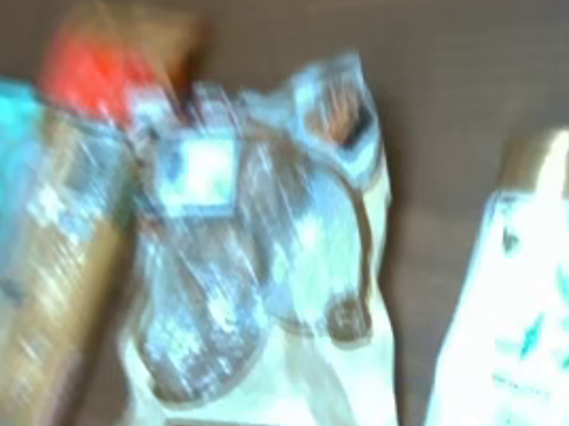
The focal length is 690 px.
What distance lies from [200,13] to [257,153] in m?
0.117

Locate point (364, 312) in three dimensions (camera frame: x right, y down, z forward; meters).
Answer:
(0.036, 0.045, 0.307)

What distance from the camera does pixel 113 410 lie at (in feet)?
1.240

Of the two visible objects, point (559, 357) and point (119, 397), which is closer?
point (559, 357)

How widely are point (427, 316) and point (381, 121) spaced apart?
98mm

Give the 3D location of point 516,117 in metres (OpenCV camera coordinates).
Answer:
(0.106, -0.043, 0.310)

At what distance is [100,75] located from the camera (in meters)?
0.382

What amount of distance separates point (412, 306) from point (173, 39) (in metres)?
0.192

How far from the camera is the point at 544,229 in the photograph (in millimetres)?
251

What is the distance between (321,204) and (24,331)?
0.605ft

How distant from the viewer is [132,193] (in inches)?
15.03

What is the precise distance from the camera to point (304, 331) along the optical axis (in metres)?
0.314

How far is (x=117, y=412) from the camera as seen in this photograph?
0.376 meters

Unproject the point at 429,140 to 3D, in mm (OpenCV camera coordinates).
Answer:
(70, -34, 326)

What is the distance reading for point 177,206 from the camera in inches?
13.97

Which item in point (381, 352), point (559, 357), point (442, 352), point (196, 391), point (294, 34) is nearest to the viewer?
point (559, 357)

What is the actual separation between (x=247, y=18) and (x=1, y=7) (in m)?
0.199

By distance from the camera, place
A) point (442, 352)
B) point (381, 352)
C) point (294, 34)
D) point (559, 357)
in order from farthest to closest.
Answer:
point (294, 34), point (381, 352), point (442, 352), point (559, 357)

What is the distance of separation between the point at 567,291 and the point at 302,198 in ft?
0.412

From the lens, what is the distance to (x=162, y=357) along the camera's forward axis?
0.347m

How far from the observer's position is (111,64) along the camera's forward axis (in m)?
0.381

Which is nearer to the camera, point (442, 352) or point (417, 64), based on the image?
point (442, 352)

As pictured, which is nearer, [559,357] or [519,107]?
[559,357]
